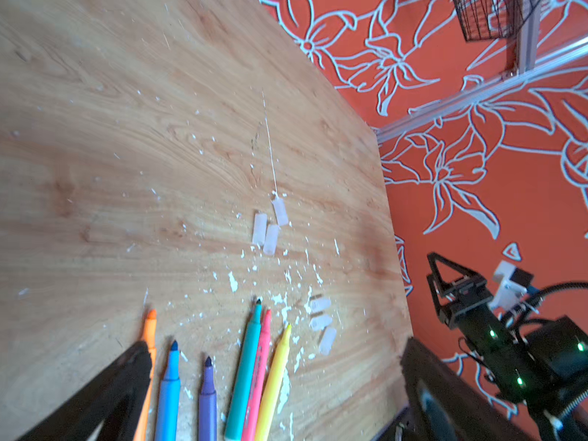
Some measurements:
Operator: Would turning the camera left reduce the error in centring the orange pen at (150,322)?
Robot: yes
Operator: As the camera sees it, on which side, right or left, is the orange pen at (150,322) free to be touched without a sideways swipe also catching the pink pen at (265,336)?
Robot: left
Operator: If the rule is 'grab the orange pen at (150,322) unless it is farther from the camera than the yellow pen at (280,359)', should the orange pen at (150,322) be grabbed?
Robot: yes
